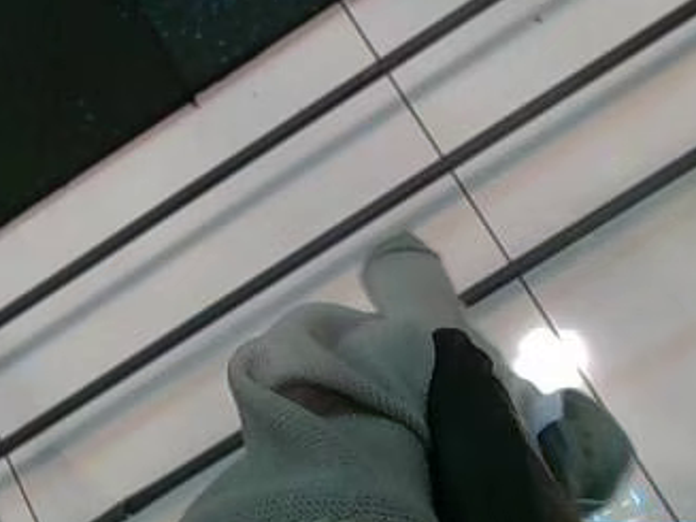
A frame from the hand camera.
Estimate depth: the grey-green cloth at (320,495).
0.068 meters

Distance of point (518,214) relative to the grey-green cloth at (320,495)?
0.761 meters

Depth to point (7,37), please.
0.917 meters

